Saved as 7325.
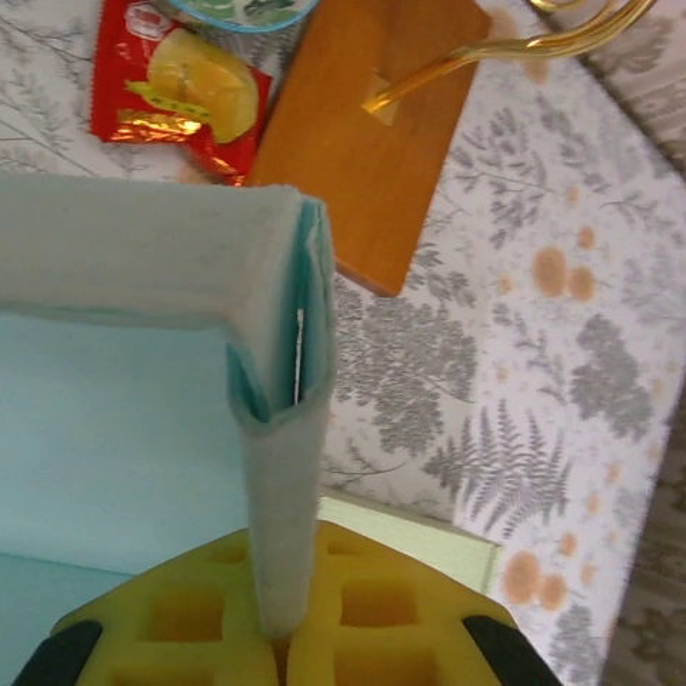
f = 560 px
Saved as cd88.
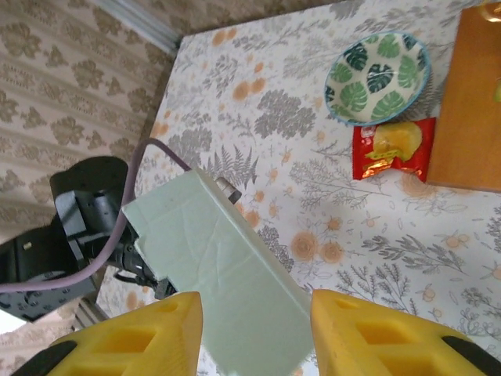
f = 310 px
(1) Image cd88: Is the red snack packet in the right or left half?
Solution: right
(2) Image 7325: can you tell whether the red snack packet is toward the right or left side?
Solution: left
